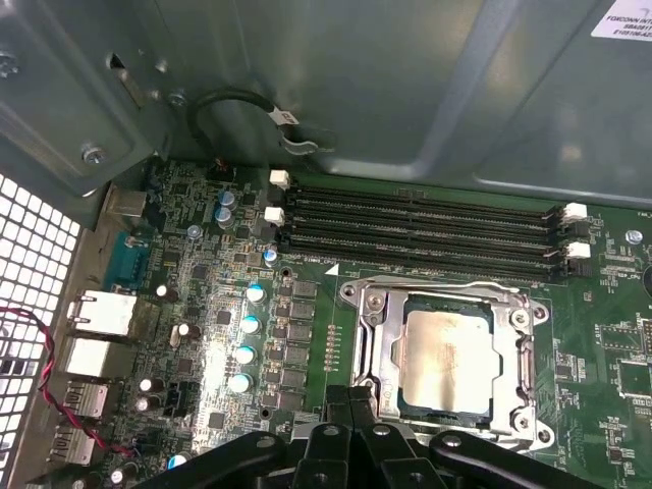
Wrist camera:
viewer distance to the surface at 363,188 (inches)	8
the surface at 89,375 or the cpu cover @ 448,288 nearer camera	surface at 89,375
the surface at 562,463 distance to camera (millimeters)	178
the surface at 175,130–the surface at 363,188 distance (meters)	0.10
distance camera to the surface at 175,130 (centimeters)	19
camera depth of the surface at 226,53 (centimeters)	15
